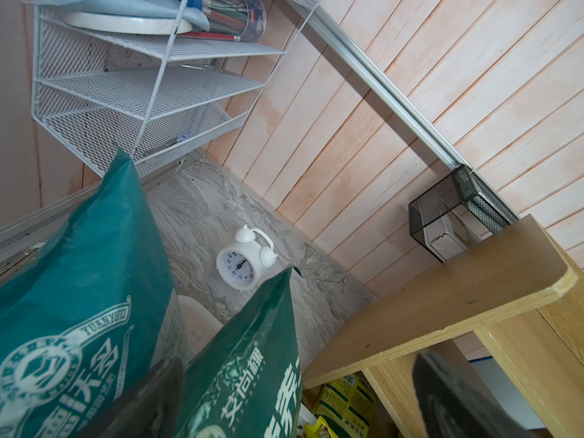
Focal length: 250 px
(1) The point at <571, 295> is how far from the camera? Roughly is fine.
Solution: ~35 centimeters
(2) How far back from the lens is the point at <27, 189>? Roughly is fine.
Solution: ~36 centimeters
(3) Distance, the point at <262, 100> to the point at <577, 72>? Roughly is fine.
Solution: ~57 centimeters
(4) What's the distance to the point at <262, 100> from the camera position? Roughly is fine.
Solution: ~57 centimeters
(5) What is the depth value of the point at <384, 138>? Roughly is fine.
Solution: ~53 centimeters
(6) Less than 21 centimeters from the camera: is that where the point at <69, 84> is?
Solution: no
